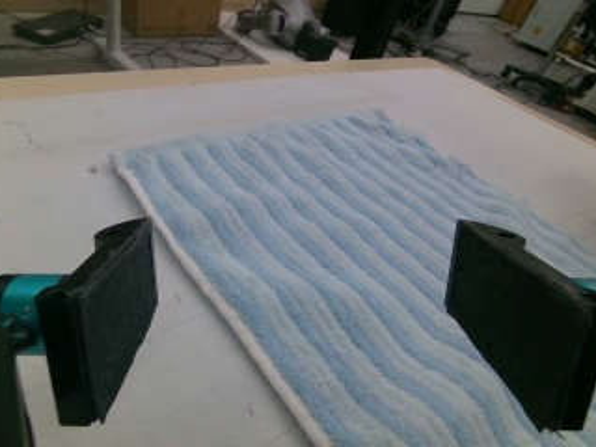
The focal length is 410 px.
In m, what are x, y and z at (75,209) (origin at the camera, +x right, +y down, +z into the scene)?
(-0.113, -0.007, 0.195)

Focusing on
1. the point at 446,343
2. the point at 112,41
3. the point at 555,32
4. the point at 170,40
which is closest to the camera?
the point at 446,343

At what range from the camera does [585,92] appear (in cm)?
302.0

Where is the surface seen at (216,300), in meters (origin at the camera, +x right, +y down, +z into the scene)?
(-0.036, 0.034, 0.177)

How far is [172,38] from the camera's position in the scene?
7.191 feet

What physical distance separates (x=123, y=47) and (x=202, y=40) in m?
0.50

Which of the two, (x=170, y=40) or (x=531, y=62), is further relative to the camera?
(x=531, y=62)

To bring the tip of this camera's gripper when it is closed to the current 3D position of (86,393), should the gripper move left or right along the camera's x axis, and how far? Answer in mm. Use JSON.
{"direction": "left", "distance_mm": 34}

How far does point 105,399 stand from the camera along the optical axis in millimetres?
68

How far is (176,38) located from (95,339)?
2476mm

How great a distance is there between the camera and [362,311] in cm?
19.7

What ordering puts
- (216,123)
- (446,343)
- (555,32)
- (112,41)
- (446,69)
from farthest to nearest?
(555,32) > (112,41) > (446,69) > (216,123) > (446,343)

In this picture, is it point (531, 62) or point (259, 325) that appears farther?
point (531, 62)

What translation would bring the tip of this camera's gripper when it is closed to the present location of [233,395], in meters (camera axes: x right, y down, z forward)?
(-0.023, 0.056, 0.034)

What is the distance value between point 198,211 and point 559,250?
0.25 metres

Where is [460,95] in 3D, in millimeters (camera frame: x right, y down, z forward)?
(196, -155, 507)

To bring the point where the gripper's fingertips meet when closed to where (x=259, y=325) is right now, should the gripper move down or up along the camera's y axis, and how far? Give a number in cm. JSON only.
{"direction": "down", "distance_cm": 3.6}

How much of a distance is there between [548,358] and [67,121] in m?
0.28

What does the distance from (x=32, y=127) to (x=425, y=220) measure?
25.7cm

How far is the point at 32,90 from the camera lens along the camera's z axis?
0.27 m

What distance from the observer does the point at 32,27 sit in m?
1.77

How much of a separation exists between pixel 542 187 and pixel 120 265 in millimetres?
380

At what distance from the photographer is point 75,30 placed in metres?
1.84

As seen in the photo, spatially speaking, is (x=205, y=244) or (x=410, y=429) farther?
(x=205, y=244)

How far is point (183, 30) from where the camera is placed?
222.9cm

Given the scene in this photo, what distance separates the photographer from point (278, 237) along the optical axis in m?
0.22

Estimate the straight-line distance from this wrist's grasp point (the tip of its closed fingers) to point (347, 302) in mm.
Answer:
94
